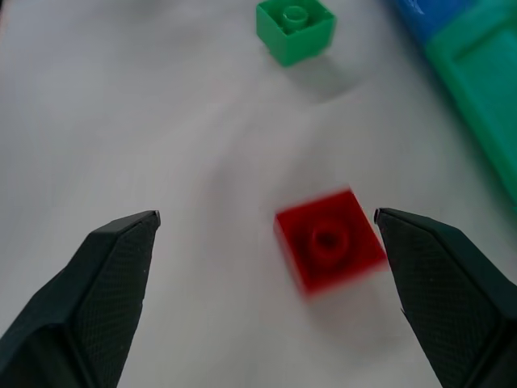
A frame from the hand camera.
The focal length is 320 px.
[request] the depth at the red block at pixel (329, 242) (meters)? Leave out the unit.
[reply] 0.123
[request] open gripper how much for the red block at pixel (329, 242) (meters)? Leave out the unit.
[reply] 0.036
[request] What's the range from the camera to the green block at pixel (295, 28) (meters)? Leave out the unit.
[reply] 0.170
